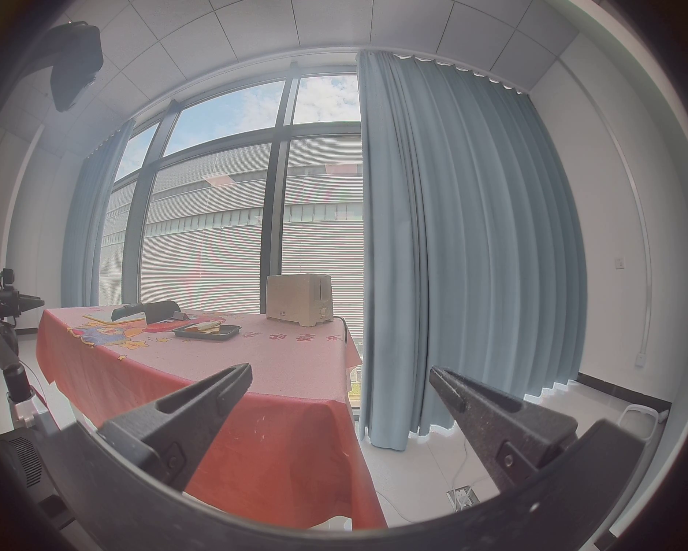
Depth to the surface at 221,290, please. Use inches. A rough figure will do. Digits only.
45

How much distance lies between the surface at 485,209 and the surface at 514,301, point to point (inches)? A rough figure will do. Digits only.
22

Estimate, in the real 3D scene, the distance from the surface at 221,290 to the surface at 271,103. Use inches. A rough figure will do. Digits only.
60

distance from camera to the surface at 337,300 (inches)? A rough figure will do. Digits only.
43

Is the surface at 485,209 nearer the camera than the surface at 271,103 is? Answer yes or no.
yes

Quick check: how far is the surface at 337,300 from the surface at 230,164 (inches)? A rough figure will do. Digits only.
50

